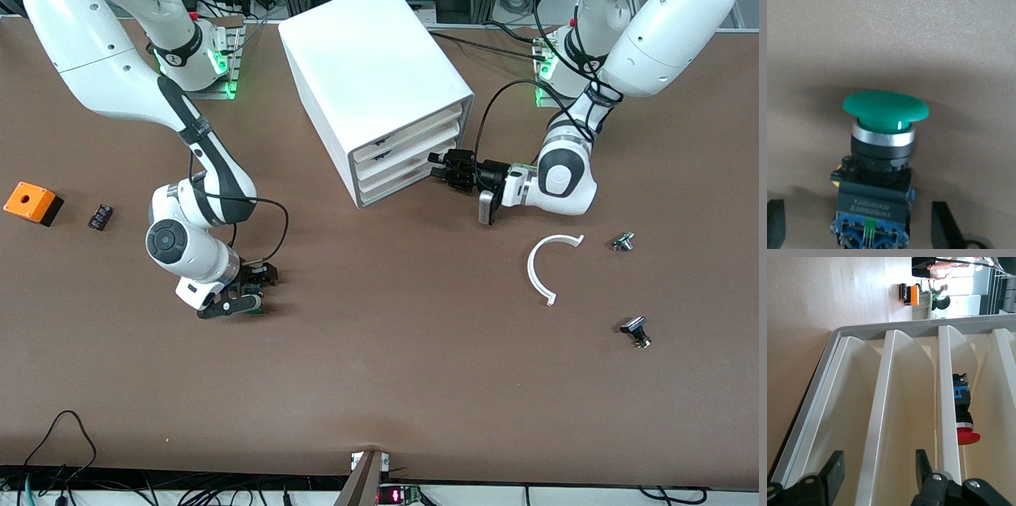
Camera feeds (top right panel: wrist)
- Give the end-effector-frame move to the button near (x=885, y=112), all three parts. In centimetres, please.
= 1.3 to the right, then 6.1 up, then 3.2 back
